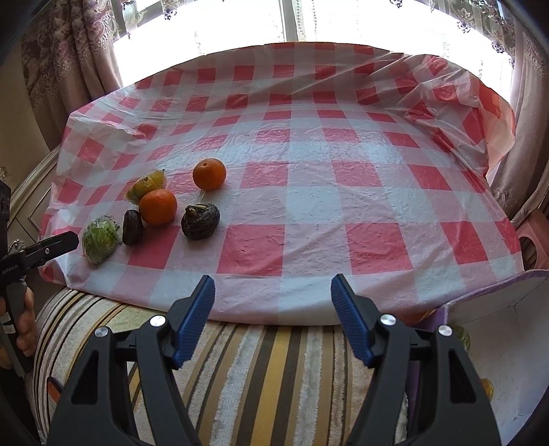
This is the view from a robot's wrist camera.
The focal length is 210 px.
Input: Does the point at [329, 59] lie beyond 20 centimeters of the camera? Answer yes or no.
Output: Yes
Input: Find the depth of the point at [372, 230]. (Unit: centimeters)
Output: 18
Input: Depth to the point at [393, 326], please. (Unit: centimeters)
Output: 7
Input: Determine whether the point at [231, 97] or the point at [429, 288] is closer to the camera.
Output: point at [429, 288]
Input: Depth of the point at [451, 272] from the viewer in centimeters?
Output: 14
Input: Is the point at [434, 289] less than 10 centimeters from the camera? Answer yes or no.
Output: No
